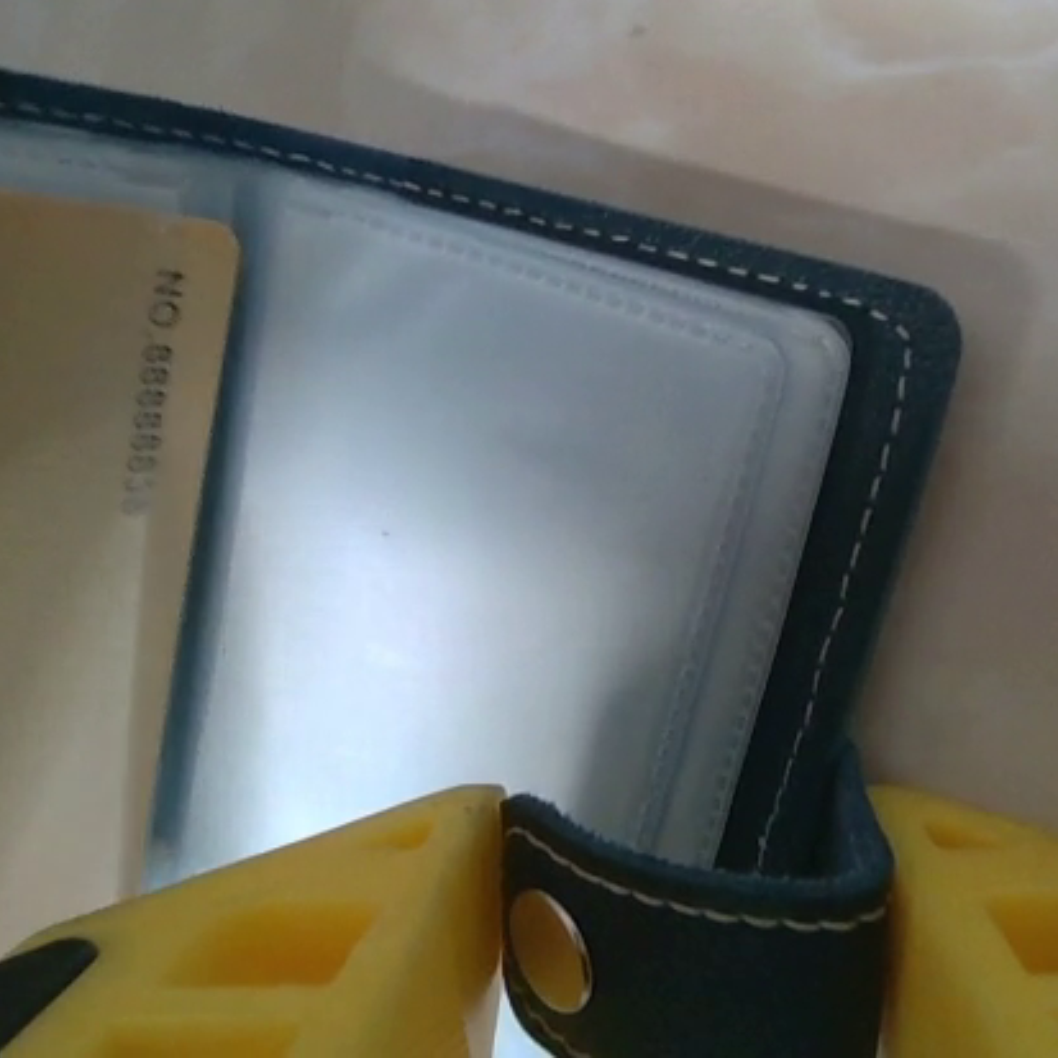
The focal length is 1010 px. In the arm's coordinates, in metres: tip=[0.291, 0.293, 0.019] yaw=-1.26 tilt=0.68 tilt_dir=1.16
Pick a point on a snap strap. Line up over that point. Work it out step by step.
Snap strap: pixel (700, 918)
Going straight down, the gripper lands at: (680, 834)
Error right in the picture ~ 0.013 m
Error up in the picture ~ 0.003 m
Picture right, in the arm's axes = (cos(yaw), sin(yaw)) = (cos(-1.26), sin(-1.26)) = (0.306, -0.952)
Picture up, in the arm's axes = (-sin(yaw), cos(yaw)) = (0.952, 0.306)
Move = error right * picture right + error up * picture up = 0.013 * (0.306, -0.952) + 0.003 * (0.952, 0.306) = (0.007, -0.011) m
Target = tip + move = (0.291, 0.293) + (0.007, -0.011) = (0.298, 0.282) m
Length of the move = sqrt(0.007**2 + (-0.011)**2) = 0.013 m
Lined up already (within 0.02 m)? 0.013 < 0.02, so yes
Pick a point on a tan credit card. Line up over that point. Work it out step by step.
Tan credit card: pixel (34, 598)
Going straight down, the gripper lands at: (680, 834)
Error right in the picture ~ -0.065 m
Error up in the picture ~ 0.020 m
Picture right, in the arm's axes = (cos(yaw), sin(yaw)) = (cos(-1.26), sin(-1.26)) = (0.306, -0.952)
Picture up, in the arm's axes = (-sin(yaw), cos(yaw)) = (0.952, 0.306)
Move = error right * picture right + error up * picture up = -0.065 * (0.306, -0.952) + 0.020 * (0.952, 0.306) = (-0.001, 0.068) m
Target = tip + move = (0.291, 0.293) + (-0.001, 0.068) = (0.290, 0.361) m
Length of the move = sqrt((-0.001)**2 + 0.068**2) = 0.068 m
Lined up already (within 0.02 m)? 0.068 >= 0.02, so no
